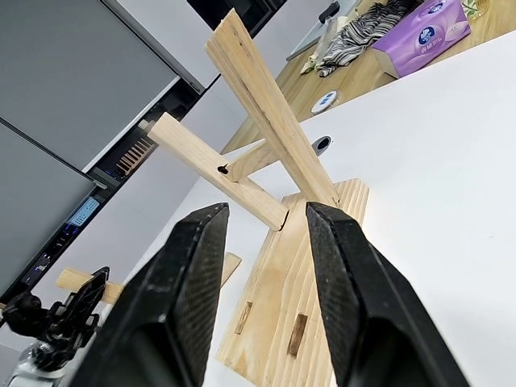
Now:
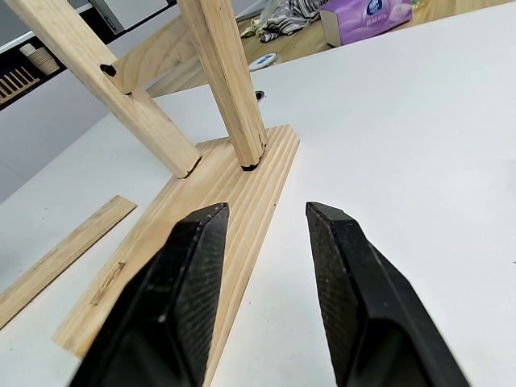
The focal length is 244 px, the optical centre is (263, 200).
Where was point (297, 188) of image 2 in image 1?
[371, 236]
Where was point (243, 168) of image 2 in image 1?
hidden
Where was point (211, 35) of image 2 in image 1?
[288, 151]
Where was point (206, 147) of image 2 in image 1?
[291, 201]
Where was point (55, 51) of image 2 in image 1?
[191, 167]
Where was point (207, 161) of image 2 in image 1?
[294, 214]
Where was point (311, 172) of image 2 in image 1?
[381, 220]
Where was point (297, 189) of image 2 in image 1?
[371, 237]
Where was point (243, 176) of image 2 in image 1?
hidden
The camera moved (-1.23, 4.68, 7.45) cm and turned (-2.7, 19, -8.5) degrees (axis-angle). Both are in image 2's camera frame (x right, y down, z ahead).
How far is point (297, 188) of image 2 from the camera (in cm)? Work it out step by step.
In image 1: (371, 236)
Lens distortion: small
Corrected for the turn = (371, 236) rotated by (2.7, -19, 8.5) degrees = (279, 230)
Shift in y = 230 − 188 = 42 px
Pixels from centre = 230 − 200 = 30 px
Depth = (focal length × move down − pixels from centre × move ahead) ÷ shift = (244 × 4.68 − 30 × 7.45) ÷ 42 = (1141.92 − 223.5) ÷ 42 = 918.42 ÷ 42 = 21.9 cm
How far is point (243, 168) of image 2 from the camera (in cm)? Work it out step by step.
In image 1: hidden, so can't triangulate
Depth by eye ≈ 23.6 cm
